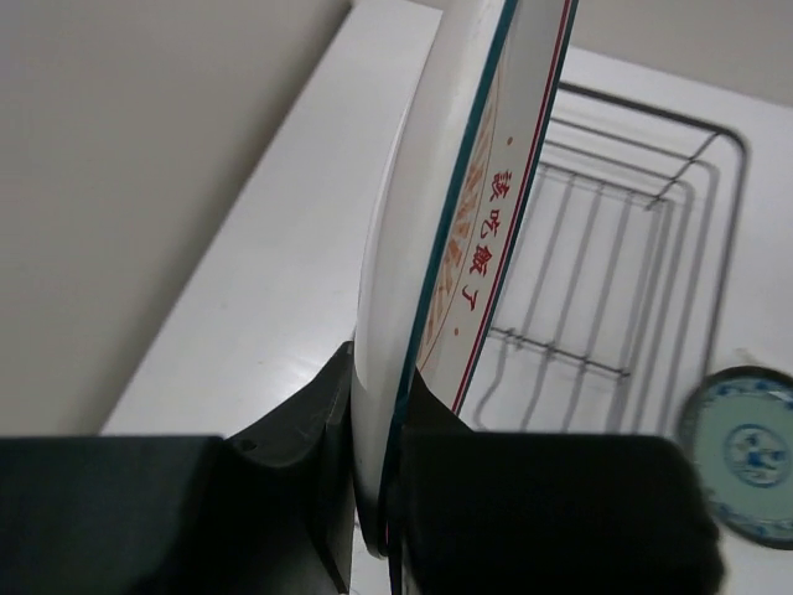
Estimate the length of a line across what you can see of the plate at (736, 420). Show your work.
Actual size ≈ 13.9 cm
Edges: (735, 368), (735, 531)
Size in pixels = 531 - 368 = 163 px
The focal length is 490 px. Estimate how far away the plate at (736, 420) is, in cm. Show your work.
Depth = focal length · actual size / size in pixels = 490 · 13.9 / 163 = 41.8 cm
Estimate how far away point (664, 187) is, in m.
0.515
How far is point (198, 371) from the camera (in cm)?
47.9
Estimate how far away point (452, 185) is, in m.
0.082
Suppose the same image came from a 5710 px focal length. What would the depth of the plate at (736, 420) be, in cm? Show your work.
Depth = focal length · actual size / size in pixels = 5710 · 13.9 / 163 = 486.9 cm
